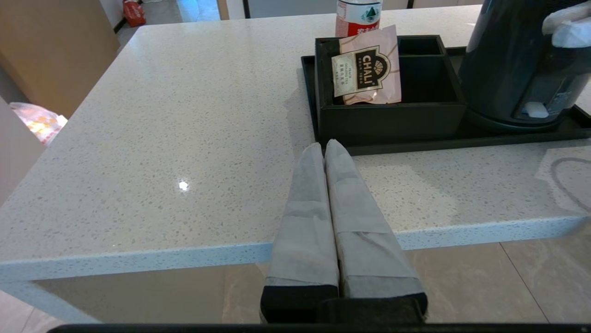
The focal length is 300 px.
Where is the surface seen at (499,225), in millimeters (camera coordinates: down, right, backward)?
(53, 206, -308)

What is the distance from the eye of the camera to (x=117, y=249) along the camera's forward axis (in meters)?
0.298

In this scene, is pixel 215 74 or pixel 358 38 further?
pixel 215 74

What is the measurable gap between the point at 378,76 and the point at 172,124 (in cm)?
28.8

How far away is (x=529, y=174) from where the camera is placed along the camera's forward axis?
348 mm

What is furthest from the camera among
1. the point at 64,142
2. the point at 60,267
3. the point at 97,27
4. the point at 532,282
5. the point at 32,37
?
the point at 97,27

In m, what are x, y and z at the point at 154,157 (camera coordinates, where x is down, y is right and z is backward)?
(-0.021, -0.184, -0.386)

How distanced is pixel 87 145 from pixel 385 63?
400 mm

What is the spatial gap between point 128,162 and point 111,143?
52 millimetres

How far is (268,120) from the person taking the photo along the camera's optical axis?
0.429 metres

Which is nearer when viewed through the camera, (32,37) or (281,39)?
(281,39)

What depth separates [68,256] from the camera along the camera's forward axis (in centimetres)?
29.5

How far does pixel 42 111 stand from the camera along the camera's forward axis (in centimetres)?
160.7

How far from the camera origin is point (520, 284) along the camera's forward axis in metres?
1.104

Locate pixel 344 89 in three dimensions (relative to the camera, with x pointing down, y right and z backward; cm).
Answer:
(-10.1, 5.5, -36.0)

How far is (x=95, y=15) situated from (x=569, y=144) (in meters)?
2.886

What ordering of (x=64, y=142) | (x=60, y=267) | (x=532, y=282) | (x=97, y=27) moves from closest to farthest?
(x=60, y=267)
(x=64, y=142)
(x=532, y=282)
(x=97, y=27)

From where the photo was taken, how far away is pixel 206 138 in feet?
1.332

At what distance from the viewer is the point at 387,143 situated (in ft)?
1.227

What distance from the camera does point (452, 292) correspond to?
1.096 m

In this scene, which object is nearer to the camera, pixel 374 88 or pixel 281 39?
pixel 374 88

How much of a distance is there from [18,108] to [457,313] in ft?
7.283

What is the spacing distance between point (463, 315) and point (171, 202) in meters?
1.106
